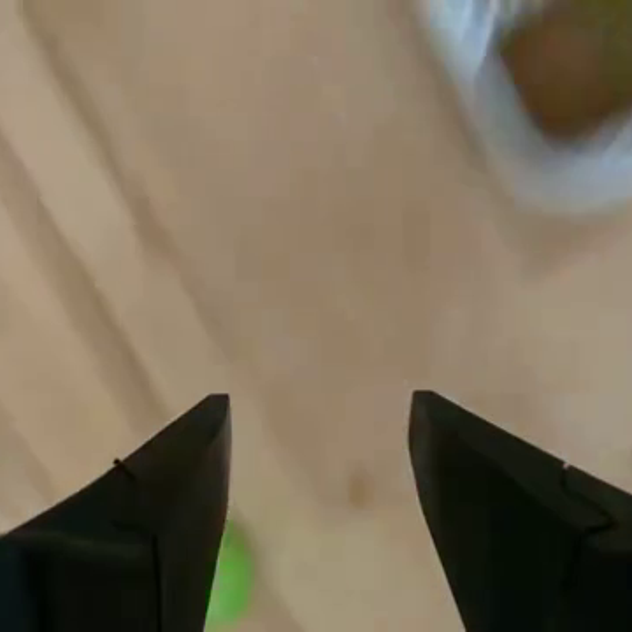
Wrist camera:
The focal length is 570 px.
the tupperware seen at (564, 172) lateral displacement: 0.115 m right.
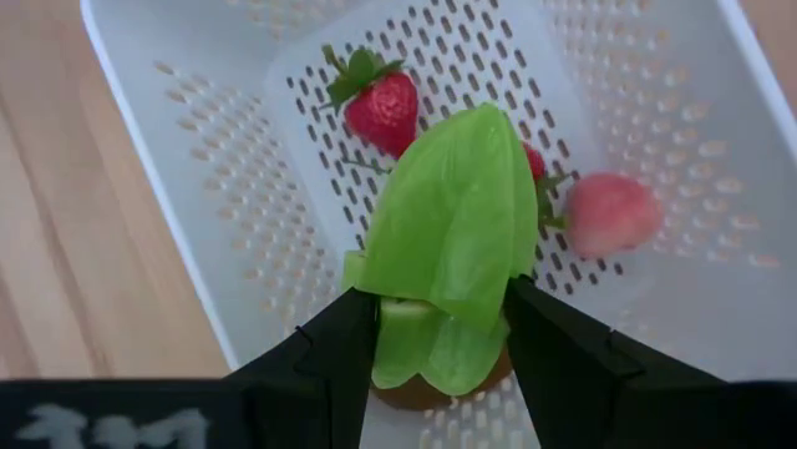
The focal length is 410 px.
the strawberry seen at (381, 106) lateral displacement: 0.018 m left.
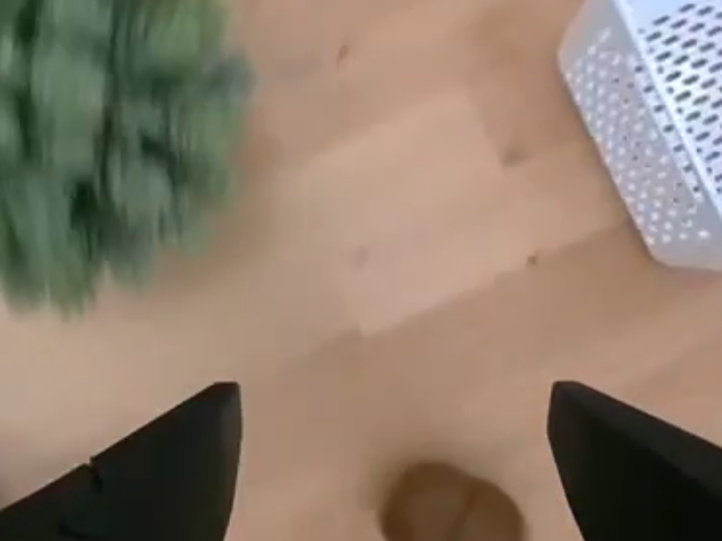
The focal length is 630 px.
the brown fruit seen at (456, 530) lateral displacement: 0.044 m right.
